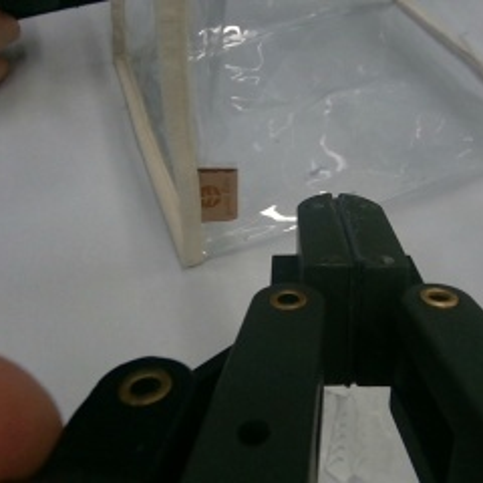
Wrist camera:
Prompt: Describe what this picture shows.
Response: A black gripper is held over a white surface near a clear plastic item with cream edging and a small brown tag, with parts of a person's fingers at the left edge.

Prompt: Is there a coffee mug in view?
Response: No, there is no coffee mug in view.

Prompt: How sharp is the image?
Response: Slightly blurry and grainy

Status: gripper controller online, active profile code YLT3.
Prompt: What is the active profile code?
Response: YLT3

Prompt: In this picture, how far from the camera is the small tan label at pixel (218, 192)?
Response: 7.9 in

